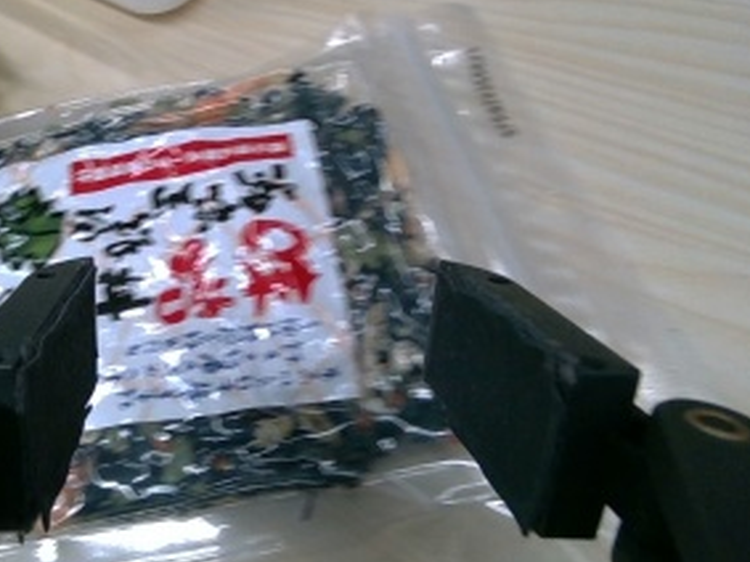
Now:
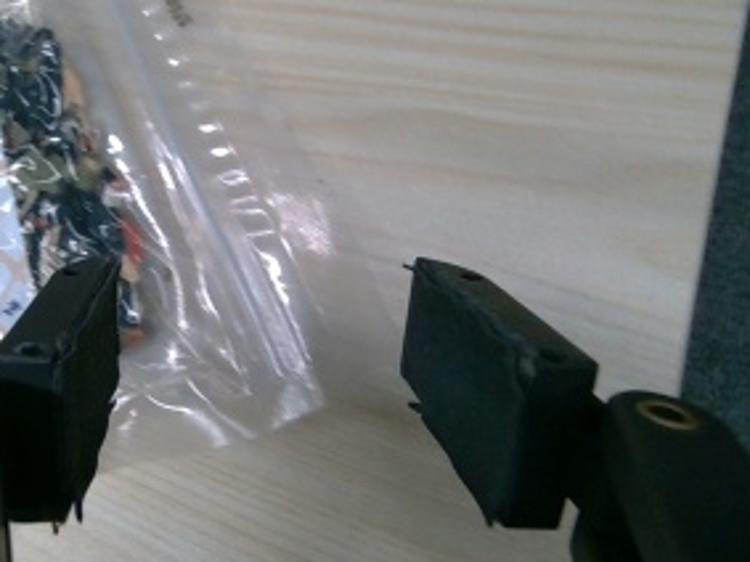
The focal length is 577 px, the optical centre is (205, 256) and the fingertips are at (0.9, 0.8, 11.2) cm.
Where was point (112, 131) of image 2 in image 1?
[435, 220]
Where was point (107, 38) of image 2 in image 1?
[425, 129]
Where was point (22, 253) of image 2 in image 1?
[347, 321]
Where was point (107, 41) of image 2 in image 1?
[428, 132]
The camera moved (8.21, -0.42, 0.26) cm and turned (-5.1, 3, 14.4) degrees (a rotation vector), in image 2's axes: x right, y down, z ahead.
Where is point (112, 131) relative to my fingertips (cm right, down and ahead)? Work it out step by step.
Same point in image 1: (435, 220)
Lens distortion: small
Without the rotation = (435, 220) rotated by (5.1, -3, -14.4) degrees = (381, 117)
Parallax in x = 381 - 112 = 269 px
Pixels from centre = 381 - 205 = 176 px
Depth = (focal length * move right - pixels from centre * move ahead) / parallax = (577 * 8.21 - 176 * 0.26) / 269 = (4737.17 - 45.76) / 269 = 4691.41 / 269 = 17.4 cm
Right of the camera = (x - centre x) * depth / focal length = (112 - 205) * 17.4 / 577 = -2.8 cm
Down from the camera = (y - centre y) * depth / focal length = (131 - 256) * 17.4 / 577 = -3.8 cm
From the fingertips = (right, down, depth) - fingertips = (-2.8, -3.8, 17.4) - (0.9, 0.8, 11.2) = (-3.7, -4.6, 6.2) cm
Would closing now pinch that exact spot? no
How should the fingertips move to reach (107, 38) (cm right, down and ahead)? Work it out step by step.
Same point in image 1: (425, 129)
Lens distortion: small
Without the rotation = (425, 129) rotated by (5.1, -3, -14.4) degrees = (352, 29)
Parallax in x = 352 - 107 = 245 px
Pixels from centre = 352 - 205 = 147 px
Depth = (focal length * move right - pixels from centre * move ahead) / parallax = (577 * 8.21 - 147 * 0.26) / 245 = (4737.17 - 38.22) / 245 = 4698.95 / 245 = 19.2 cm
Right of the camera = (x - centre x) * depth / focal length = (107 - 205) * 19.2 / 577 = -3.3 cm
Down from the camera = (y - centre y) * depth / focal length = (38 - 256) * 19.2 / 577 = -7.3 cm
From the fingertips = (right, down, depth) - fingertips = (-3.3, -7.3, 19.2) - (0.9, 0.8, 11.2) = (-4.2, -8.1, 8.0) cm
Would closing now pinch that exact spot? no
